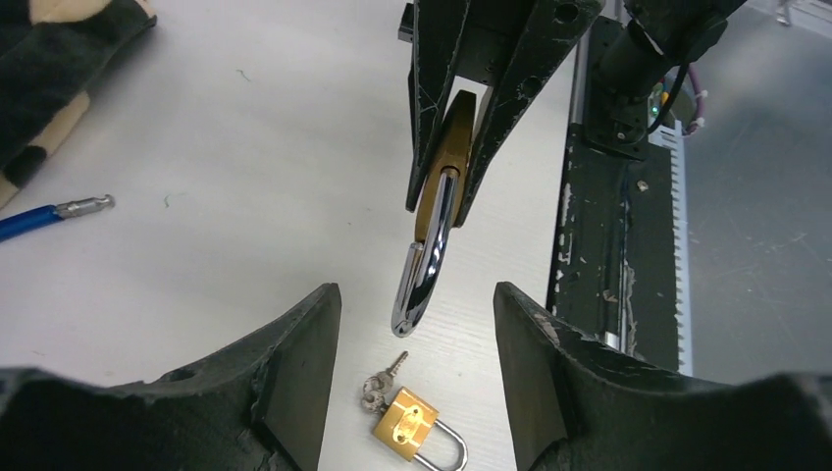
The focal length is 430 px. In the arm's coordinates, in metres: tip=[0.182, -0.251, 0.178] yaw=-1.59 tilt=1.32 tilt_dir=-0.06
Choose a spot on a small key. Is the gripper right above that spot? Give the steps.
Small key: pixel (380, 382)
Spot straight below the gripper: (417, 290)
Gap right in the picture ≈ 0.001 m
Gap up in the picture ≈ -0.013 m
Picture right, in the arm's axes = (cos(yaw), sin(yaw)) = (cos(-1.59), sin(-1.59)) = (-0.019, -1.000)
Picture up, in the arm's axes = (-sin(yaw), cos(yaw)) = (1.000, -0.019)
Move = gap right × picture right + gap up × picture up = 0.001 × (-0.019, -1.000) + (-0.013) × (1.000, -0.019) = (-0.013, -0.001) m
Target = tip + move = (0.182, -0.251) + (-0.013, -0.001) = (0.169, -0.252) m
Length of the move = √((-0.013)² + (-0.001)²) = 0.013 m
Lined up (within 0.02 m)? 0.013 < 0.02, so yes
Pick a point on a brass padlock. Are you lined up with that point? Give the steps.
Brass padlock: pixel (408, 421)
Spot straight below the gripper: (417, 290)
Gap right in the picture ≈ 0.020 m, after correcting for the viewing angle (in raw pixels, the point is left of the landing spot)
Gap up in the picture ≈ -0.039 m
Picture right, in the arm's axes = (cos(yaw), sin(yaw)) = (cos(-1.59), sin(-1.59)) = (-0.019, -1.000)
Picture up, in the arm's axes = (-sin(yaw), cos(yaw)) = (1.000, -0.019)
Move = gap right × picture right + gap up × picture up = 0.020 × (-0.019, -1.000) + (-0.039) × (1.000, -0.019) = (-0.039, -0.019) m
Target = tip + move = (0.182, -0.251) + (-0.039, -0.019) = (0.143, -0.270) m
Length of the move = √((-0.039)² + (-0.019)²) = 0.043 m
Lined up (within 0.02 m)? 0.043 ≥ 0.02, so no
